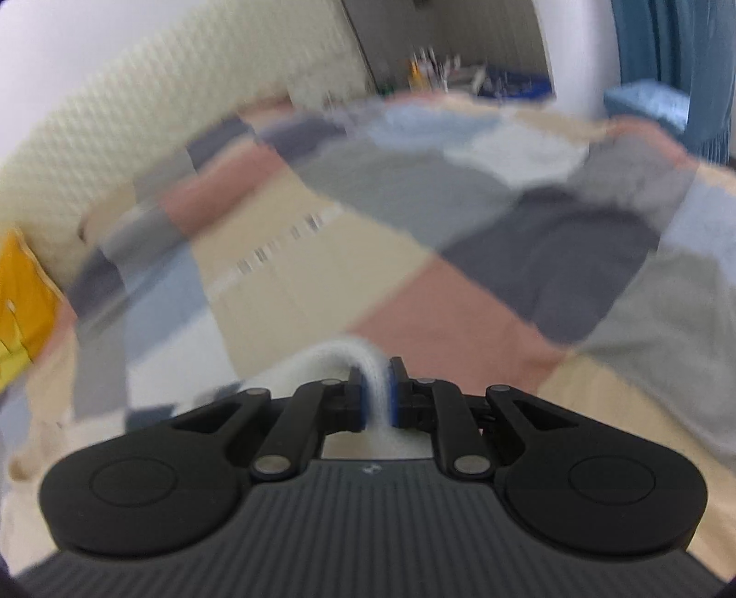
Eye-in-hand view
Quick check: how far is the cluttered desk located at (x=460, y=74) from the patchwork cover located at (x=414, y=229) in cm?
Answer: 83.7
Quick check: how far is the white sleeve cuff located at (x=375, y=373) from the spot at pixel (x=221, y=196) in cm?
Answer: 52.6
Quick check: how far is the spot at pixel (x=465, y=410) from the spot at pixel (x=239, y=241) in cm?
Answer: 46.3
